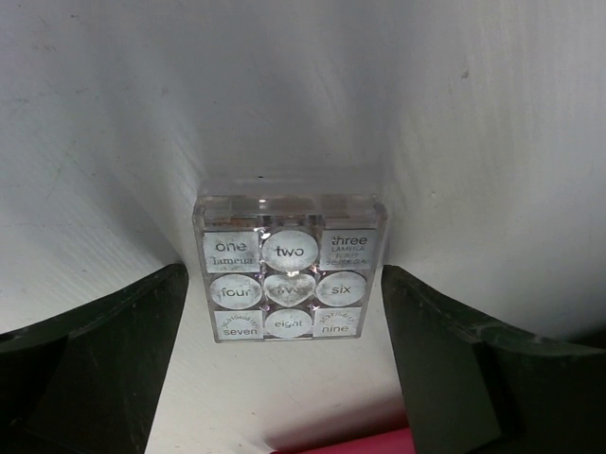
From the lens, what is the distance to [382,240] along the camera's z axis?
13.4 cm

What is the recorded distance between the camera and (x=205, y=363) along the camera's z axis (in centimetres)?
19.4

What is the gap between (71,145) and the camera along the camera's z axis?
11.5 cm

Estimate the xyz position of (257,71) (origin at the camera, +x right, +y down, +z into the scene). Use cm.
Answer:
(-1.1, -4.5, 10.5)

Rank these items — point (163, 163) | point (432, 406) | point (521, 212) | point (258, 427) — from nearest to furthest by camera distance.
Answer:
1. point (432, 406)
2. point (163, 163)
3. point (521, 212)
4. point (258, 427)

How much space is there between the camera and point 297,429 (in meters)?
0.248

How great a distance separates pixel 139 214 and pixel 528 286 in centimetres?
17.0

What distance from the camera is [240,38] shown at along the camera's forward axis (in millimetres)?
99

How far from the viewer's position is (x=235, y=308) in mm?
150

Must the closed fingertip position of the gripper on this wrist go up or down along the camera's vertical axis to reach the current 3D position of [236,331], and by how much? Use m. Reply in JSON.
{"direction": "down", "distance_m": 0.027}

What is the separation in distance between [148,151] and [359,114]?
0.068 metres

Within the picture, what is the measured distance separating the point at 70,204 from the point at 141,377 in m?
0.065

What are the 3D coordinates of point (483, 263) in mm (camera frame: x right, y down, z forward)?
(80, 14, 158)

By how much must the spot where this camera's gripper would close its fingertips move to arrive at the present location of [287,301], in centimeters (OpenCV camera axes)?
(0.2, 1.2, 0.1)

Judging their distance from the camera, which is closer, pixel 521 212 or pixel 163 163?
pixel 163 163

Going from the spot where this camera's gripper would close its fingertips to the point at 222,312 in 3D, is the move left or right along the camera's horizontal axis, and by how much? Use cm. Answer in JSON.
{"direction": "left", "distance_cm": 2.5}

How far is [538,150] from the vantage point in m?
0.125

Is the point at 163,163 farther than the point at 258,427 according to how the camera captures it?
No

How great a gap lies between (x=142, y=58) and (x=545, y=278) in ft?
0.598

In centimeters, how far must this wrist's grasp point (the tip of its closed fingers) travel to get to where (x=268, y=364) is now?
7.3

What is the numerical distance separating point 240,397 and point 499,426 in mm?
179

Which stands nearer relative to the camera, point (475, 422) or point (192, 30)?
point (475, 422)

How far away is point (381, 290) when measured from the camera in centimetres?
16.6

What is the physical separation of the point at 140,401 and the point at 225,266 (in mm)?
51

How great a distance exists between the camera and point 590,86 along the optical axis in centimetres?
11.3

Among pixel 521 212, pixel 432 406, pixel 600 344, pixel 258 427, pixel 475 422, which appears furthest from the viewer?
pixel 258 427

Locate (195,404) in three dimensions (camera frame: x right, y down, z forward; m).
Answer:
(-0.060, 0.103, 0.219)
